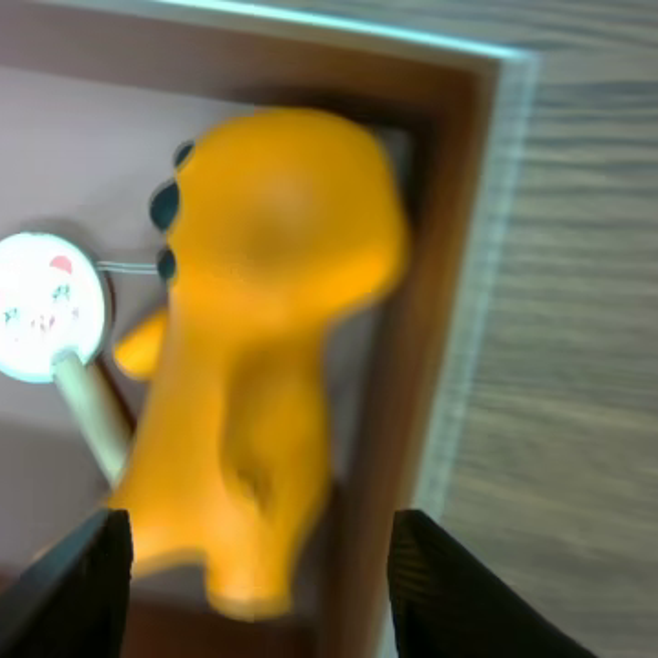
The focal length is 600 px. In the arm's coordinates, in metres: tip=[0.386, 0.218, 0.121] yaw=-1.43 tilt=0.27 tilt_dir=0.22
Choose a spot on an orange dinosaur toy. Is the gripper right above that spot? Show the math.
Orange dinosaur toy: at (276, 209)
Going straight down, the gripper lands at: (255, 419)
Offset right in the picture ≈ 0.006 m
Offset up in the picture ≈ 0.055 m
Picture right, in the arm's axes = (cos(yaw), sin(yaw)) = (cos(-1.43), sin(-1.43)) = (0.140, -0.990)
Picture up, in the arm's axes = (-sin(yaw), cos(yaw)) = (0.990, 0.140)
Move = offset right * picture right + offset up * picture up = 0.006 * (0.140, -0.990) + 0.055 * (0.990, 0.140) = (0.055, 0.002) m
Target = tip + move = (0.386, 0.218) + (0.055, 0.002) = (0.441, 0.220) m
Distance to move = sqrt(0.055^2 + 0.002^2) = 0.055 m
Lined up (within 0.02 m)? 0.055 >= 0.02, so no
